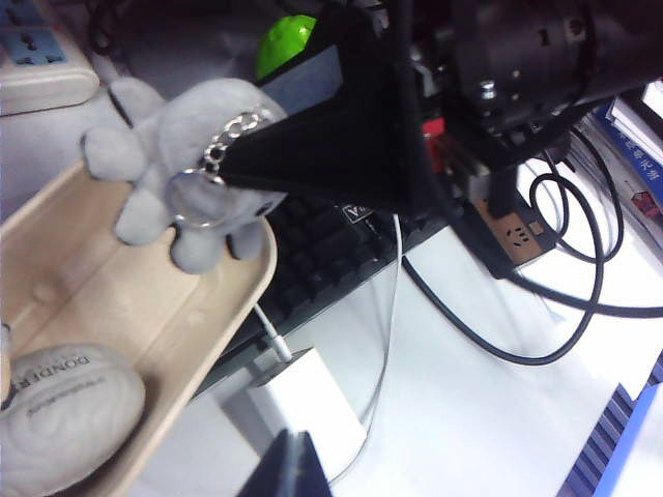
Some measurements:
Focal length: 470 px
Input: If we only count the gripper's forward direction, how far is the power strip near (47, 72) from the fingertips? [cm] A rough figure will do.
Output: 28 centimeters
Input: how much do we translate the arm in the plane at right angles to the fingers to target the power strip near (47, 72)
[cm] A rough figure will do.
Output: left 20 centimeters; up 3 centimeters
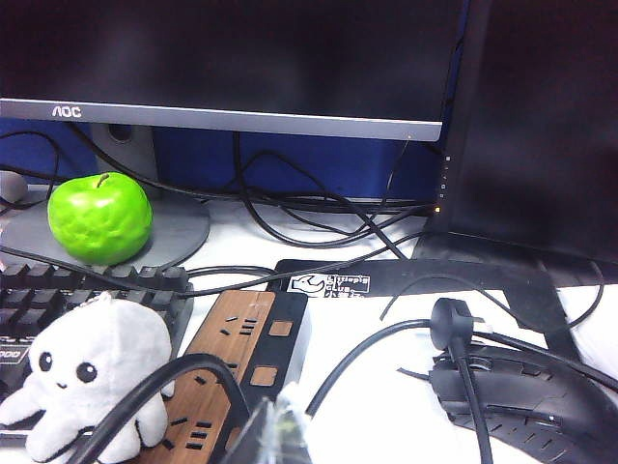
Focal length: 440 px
Input: If we only count the gripper's forward direction, how far is the wooden-topped power strip from the fingertips? [cm] A rough figure will do.
Output: 15 centimeters
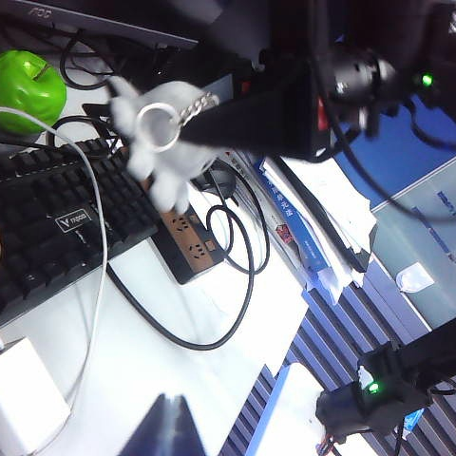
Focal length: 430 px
Input: If we only count the gripper's forward direction, how far is the power strip near (189, 249) from the fingertips? [cm] A rough figure will do.
Output: 40 centimeters
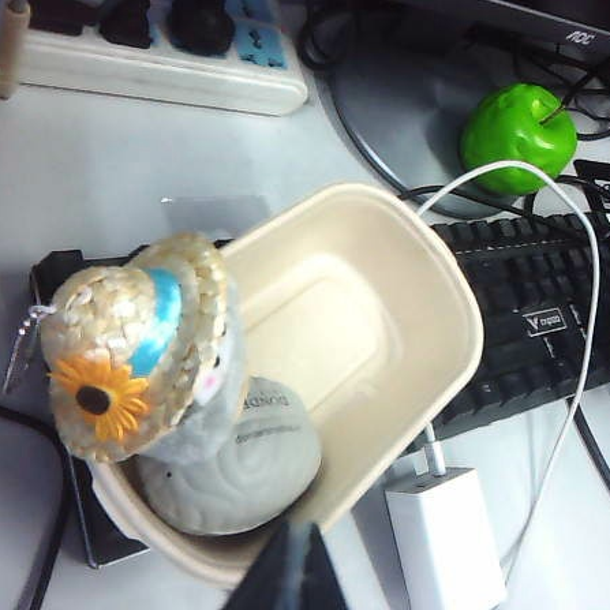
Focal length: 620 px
Input: If we only count the gripper's forward direction, how far is the power strip near (257, 78) from the fingertips? [cm] A rough figure will do.
Output: 34 centimeters
